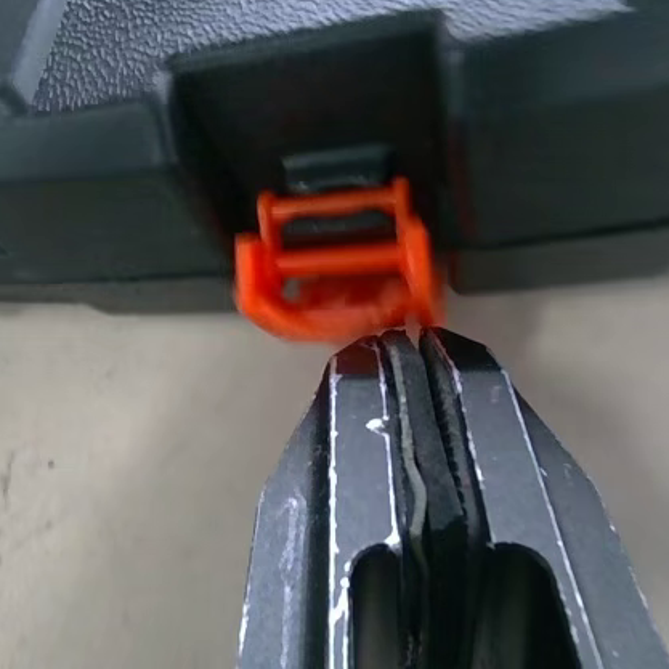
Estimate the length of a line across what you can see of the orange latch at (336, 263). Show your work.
Actual size ≈ 2.7 cm
Edges: (236, 275), (432, 253)
Apparent size = √((432 - 236)² + (275 - 253)²) = 197 px
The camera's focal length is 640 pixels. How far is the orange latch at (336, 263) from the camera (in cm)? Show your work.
Depth = focal length × actual size / apparent size = 640 × 2.7 / 197 = 8.8 cm
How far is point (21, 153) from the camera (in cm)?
8.1
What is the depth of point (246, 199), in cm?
9.7
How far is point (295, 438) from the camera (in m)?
0.070
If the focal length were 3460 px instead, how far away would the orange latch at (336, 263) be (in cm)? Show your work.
Depth = focal length × actual size / apparent size = 3460 × 2.7 / 197 = 47.4 cm
